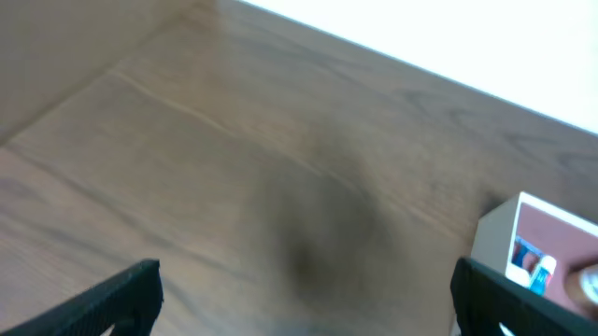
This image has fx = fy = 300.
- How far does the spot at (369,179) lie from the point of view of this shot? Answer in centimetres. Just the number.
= 46.9
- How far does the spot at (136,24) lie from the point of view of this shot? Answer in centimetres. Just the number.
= 58.5
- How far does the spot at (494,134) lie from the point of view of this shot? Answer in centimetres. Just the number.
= 54.7
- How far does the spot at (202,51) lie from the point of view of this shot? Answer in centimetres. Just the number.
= 59.1
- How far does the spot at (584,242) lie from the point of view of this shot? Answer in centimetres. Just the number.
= 38.4
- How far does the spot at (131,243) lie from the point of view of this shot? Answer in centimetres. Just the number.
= 38.5
